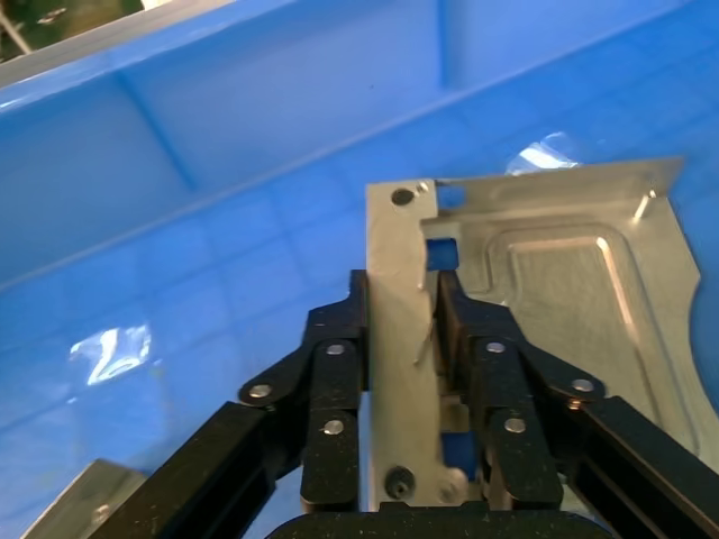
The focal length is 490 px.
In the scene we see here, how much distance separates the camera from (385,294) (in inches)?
6.05

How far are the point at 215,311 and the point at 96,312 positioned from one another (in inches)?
2.61

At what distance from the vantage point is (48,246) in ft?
0.860

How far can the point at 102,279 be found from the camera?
0.264 m

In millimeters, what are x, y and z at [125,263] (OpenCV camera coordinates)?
(-126, -3, 266)

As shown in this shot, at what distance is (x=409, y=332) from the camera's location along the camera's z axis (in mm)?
146

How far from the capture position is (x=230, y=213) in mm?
271

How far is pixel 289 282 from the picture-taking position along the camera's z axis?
0.790 ft

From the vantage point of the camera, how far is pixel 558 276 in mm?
200

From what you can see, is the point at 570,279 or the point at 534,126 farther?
the point at 534,126

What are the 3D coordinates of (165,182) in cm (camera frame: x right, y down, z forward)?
(-10.2, -4.6, 25.9)

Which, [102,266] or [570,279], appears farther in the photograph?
[102,266]

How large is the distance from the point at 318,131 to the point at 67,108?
0.118m

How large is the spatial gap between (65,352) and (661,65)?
1.176ft

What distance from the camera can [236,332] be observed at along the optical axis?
0.757ft

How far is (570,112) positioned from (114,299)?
26.5 cm

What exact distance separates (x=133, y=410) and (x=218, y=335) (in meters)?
0.049

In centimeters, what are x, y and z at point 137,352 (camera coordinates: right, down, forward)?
(-10.6, 4.0, 23.5)

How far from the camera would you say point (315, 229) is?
10.04 inches

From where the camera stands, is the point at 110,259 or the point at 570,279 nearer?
the point at 570,279

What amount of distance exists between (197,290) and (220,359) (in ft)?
0.141
